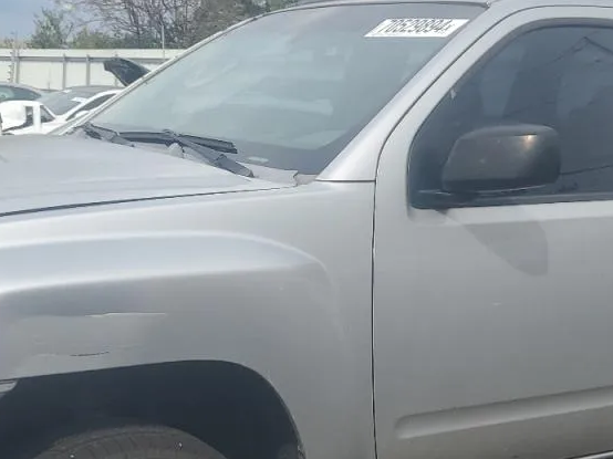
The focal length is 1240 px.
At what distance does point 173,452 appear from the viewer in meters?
2.81

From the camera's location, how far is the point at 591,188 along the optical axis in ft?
11.9

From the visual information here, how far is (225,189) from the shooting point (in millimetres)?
3025

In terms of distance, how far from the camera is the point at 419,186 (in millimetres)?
3251

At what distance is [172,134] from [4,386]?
129 centimetres

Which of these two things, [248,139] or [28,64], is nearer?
[248,139]

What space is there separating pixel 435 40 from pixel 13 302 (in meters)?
1.54

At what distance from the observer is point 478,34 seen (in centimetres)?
352

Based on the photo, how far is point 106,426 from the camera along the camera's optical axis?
2.83 m

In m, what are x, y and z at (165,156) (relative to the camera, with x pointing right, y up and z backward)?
(-0.39, 0.20, -3.42)

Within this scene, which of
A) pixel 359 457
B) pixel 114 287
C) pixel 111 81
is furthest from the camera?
pixel 111 81

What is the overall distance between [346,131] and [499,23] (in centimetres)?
61

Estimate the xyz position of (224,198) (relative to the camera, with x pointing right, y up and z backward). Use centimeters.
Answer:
(-20, 7, -296)

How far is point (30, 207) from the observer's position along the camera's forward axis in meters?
2.77

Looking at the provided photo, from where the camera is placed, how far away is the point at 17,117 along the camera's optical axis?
16324mm

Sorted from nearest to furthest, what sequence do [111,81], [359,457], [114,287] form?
1. [114,287]
2. [359,457]
3. [111,81]

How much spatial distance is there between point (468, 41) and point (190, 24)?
46.1 metres

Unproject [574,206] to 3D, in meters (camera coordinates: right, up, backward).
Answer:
(0.77, 0.07, -3.55)

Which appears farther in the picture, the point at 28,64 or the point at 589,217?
the point at 28,64

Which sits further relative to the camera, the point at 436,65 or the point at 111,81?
the point at 111,81

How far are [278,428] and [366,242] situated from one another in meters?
0.52

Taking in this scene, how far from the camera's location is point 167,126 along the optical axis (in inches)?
152

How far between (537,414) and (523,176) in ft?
2.48
